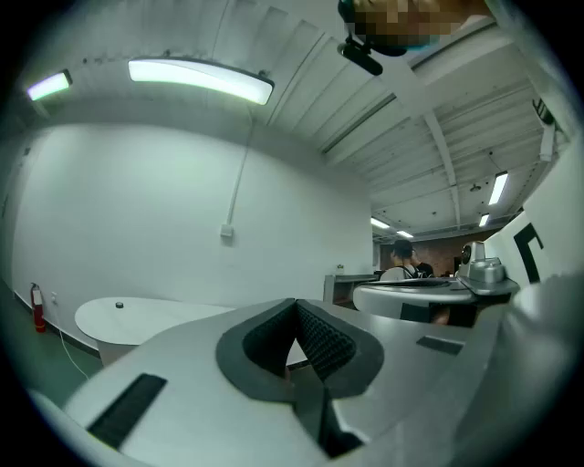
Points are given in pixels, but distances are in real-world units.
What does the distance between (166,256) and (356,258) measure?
6.672ft

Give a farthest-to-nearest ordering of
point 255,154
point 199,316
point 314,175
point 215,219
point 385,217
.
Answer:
point 385,217 → point 314,175 → point 255,154 → point 215,219 → point 199,316

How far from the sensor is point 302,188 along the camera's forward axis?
146.9 cm

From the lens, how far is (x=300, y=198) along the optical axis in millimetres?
1439

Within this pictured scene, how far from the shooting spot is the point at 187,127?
36.91 inches

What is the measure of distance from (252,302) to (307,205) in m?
1.084

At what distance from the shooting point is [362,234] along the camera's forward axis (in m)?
1.897

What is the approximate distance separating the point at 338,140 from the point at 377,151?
24.82 inches

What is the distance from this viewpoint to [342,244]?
64.98 inches

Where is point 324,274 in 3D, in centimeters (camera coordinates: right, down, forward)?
(33.2, 46.5, 145.0)

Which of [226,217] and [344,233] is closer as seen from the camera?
[226,217]

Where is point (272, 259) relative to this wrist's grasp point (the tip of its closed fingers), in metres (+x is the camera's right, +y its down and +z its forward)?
(-0.200, 0.194, 1.087)

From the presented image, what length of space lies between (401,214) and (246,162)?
409.9 centimetres

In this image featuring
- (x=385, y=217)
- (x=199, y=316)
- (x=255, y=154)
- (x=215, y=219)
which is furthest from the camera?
(x=385, y=217)

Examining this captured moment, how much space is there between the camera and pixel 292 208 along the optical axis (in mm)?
1373

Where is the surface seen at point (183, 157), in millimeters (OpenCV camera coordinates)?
(-956, -647, 920)

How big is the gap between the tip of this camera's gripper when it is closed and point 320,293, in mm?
1449

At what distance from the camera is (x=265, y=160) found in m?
1.301

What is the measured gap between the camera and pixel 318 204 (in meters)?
1.552

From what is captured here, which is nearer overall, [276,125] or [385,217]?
[276,125]

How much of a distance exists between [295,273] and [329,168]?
1.431m

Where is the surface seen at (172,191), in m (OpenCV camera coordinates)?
(-0.962, -0.316, 0.864)

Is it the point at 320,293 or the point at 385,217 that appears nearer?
the point at 320,293

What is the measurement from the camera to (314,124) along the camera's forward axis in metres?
1.326

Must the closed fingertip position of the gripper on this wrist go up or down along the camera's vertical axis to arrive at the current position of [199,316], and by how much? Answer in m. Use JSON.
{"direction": "down", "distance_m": 0.439}

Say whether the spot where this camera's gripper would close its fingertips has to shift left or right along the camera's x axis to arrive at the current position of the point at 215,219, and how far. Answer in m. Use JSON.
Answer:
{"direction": "left", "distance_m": 0.634}

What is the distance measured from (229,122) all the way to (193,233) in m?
1.189
